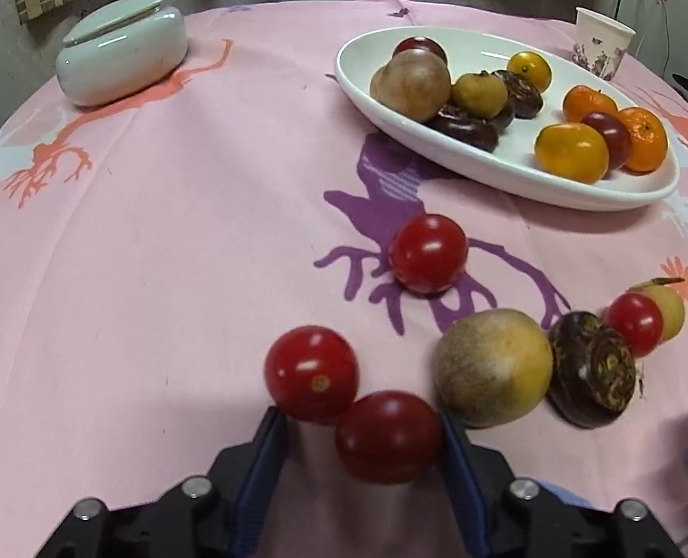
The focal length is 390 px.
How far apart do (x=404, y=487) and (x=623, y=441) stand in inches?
3.59

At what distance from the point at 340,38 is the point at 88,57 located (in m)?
0.240

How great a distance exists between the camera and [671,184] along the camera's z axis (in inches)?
6.26

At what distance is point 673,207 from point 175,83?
0.413 meters

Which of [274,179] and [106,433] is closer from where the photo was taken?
[106,433]

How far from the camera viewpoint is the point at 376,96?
0.184 metres

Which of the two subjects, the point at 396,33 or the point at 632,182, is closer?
the point at 632,182

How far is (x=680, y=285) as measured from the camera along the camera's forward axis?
0.514ft

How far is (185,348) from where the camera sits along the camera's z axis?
13.6 centimetres

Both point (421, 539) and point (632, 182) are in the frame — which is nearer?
point (421, 539)

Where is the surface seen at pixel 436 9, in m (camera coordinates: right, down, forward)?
(0.122, -0.381, 0.426)

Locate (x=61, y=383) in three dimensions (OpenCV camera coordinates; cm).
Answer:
(-11.9, 4.0, 12.4)

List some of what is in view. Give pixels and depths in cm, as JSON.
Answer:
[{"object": "white lidded jar", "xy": [123, 55], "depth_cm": 25.4}, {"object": "red cherry tomato", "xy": [388, 445], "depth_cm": 9.7}, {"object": "yellow-green fruit", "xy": [491, 367], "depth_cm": 10.5}, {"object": "paper cup", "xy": [604, 43], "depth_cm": 28.2}, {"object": "white oval plate", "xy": [485, 171], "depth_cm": 16.4}, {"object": "dark brown fruit", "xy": [594, 376], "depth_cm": 10.8}]

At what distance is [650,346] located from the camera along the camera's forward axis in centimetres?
11.7

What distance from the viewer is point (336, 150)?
0.692 feet

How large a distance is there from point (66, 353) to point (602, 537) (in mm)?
196

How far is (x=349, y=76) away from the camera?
0.223 m

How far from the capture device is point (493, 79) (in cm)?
17.2
